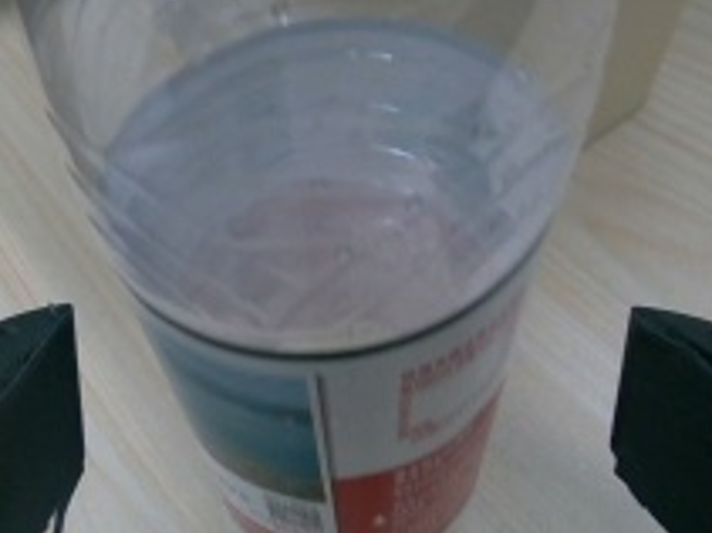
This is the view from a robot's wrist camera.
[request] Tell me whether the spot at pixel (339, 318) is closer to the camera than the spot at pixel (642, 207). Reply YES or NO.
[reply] YES
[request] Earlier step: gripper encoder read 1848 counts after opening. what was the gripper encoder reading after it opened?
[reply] 1848 counts
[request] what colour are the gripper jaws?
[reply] black, or very dark
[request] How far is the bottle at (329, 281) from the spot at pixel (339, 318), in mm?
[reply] 5
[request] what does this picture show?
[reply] A clear plastic container with a printed label stands on a light wood-grain surface between two dark gripper jaws, with part of a beige object behind it.
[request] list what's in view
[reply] clear container with printed label, wood-grain surface, gripper jaws, beige object
